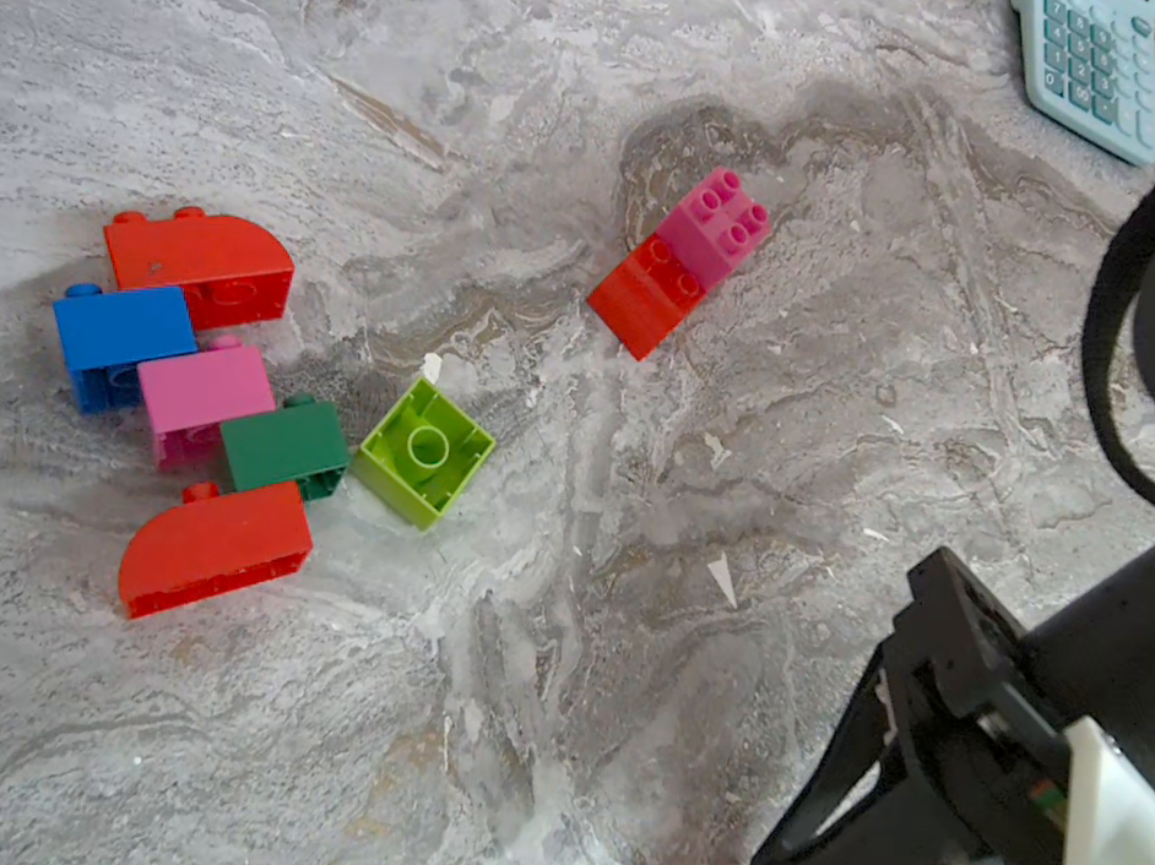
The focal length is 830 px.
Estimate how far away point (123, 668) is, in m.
0.223
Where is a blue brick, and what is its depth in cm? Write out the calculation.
Location: (119, 330)
Edges: (119, 291), (140, 402)
Size in the image = √((140 − 119)² + (402 − 291)²) = 113 px
True size ≈ 3.1 cm
Distance = focal length × true size / size in the image = 830 × 3.1 / 113 = 22.8 cm
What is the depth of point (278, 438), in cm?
22.7
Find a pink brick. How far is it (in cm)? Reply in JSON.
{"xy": [209, 386], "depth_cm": 22.4}
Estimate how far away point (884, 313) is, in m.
0.397
